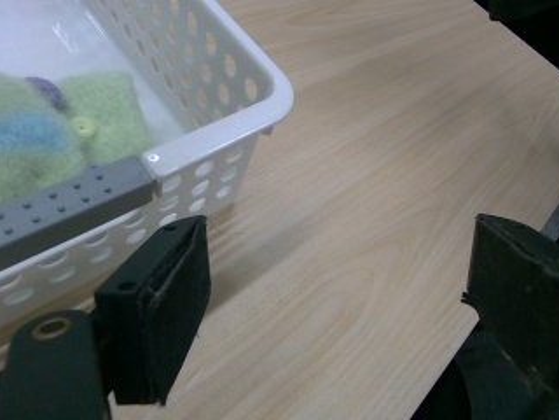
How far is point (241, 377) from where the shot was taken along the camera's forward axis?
167 millimetres

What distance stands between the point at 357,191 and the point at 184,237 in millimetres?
169

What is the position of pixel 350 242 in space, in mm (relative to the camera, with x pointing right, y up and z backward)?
(41, -19, -218)

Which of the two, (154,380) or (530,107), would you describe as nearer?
(154,380)

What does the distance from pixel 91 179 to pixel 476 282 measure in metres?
0.103

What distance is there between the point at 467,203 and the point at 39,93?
0.252m

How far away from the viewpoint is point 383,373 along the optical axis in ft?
0.597

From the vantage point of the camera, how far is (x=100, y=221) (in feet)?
0.368

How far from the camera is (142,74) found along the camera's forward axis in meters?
0.237

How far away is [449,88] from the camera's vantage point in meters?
0.325

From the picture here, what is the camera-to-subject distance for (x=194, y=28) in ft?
0.571

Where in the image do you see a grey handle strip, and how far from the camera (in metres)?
(48, 217), 0.099 metres

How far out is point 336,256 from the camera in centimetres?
21.0

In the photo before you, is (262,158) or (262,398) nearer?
(262,398)

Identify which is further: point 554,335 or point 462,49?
point 462,49

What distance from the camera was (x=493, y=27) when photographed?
0.413m

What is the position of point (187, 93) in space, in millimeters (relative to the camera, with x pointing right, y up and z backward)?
(-48, 61, -204)

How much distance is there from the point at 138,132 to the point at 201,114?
3.7 centimetres

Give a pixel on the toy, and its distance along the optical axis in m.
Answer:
(18, 147), 0.143 m
